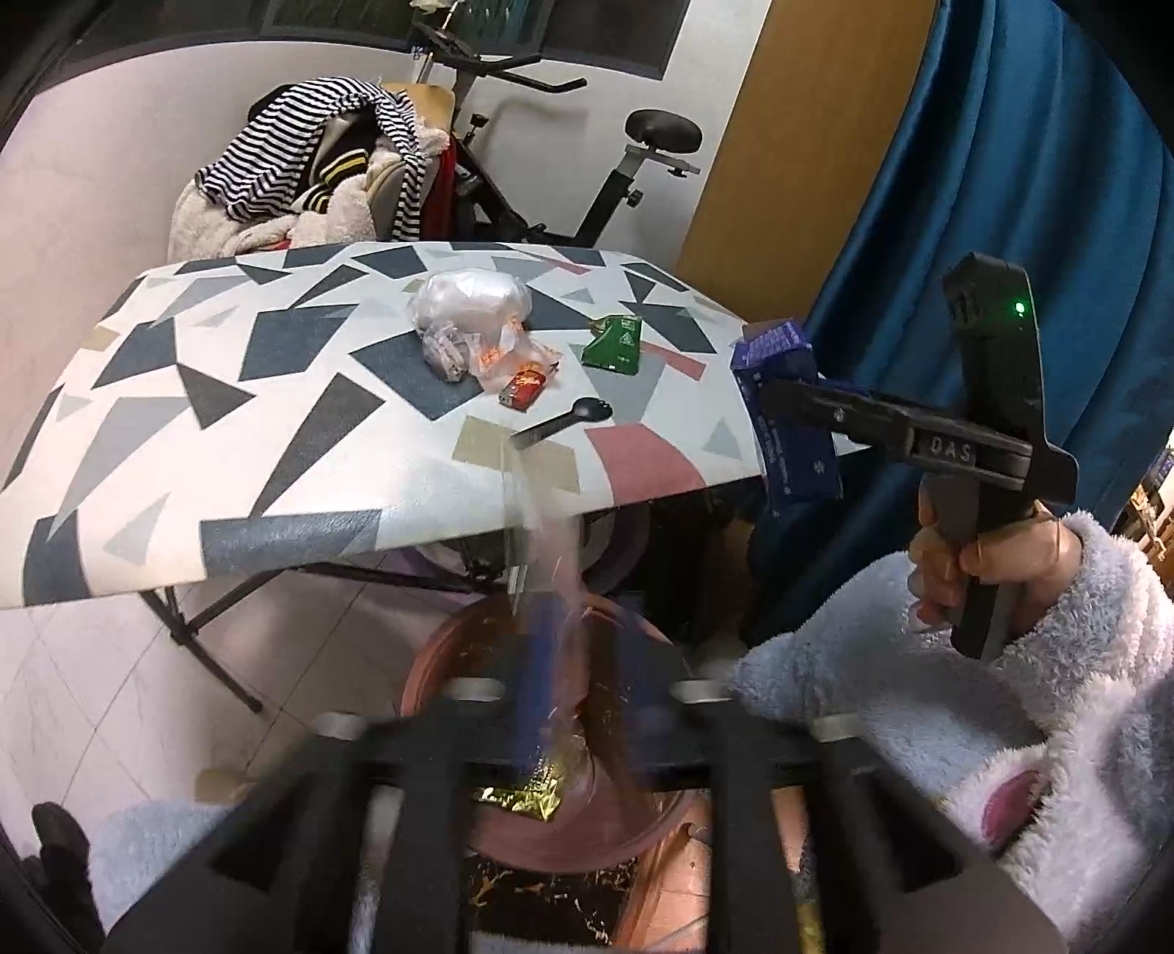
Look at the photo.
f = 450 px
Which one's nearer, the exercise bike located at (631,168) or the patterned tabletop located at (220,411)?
The patterned tabletop
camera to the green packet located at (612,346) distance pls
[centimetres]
41.9 cm
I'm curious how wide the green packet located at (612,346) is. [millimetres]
48 mm
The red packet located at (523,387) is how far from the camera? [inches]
13.9 in
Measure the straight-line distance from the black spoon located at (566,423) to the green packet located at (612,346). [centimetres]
12.1 cm
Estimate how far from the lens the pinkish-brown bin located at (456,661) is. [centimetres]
38.7 cm
